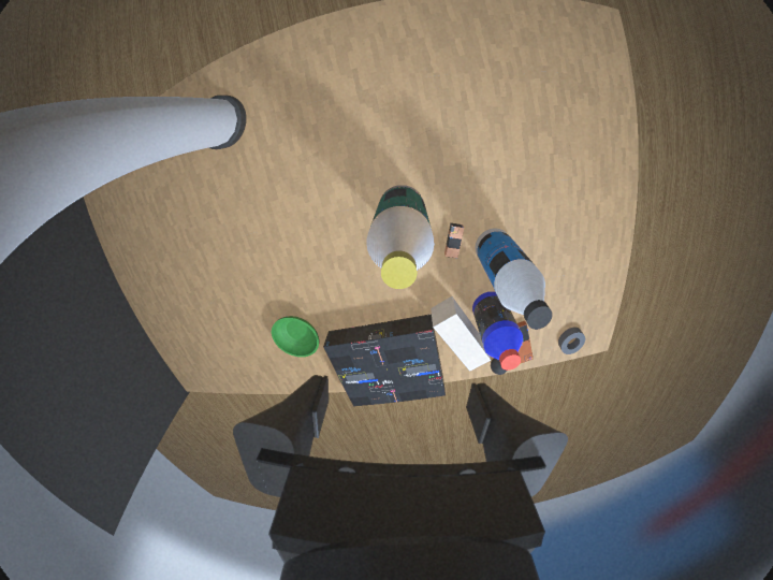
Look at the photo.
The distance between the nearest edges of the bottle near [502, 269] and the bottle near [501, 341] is 53 millimeters.
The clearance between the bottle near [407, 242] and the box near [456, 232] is 43 millimeters.
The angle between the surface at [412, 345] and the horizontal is 0 deg.
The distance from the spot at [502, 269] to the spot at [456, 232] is 116 millimeters.
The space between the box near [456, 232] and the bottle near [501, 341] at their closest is 91 millimeters.
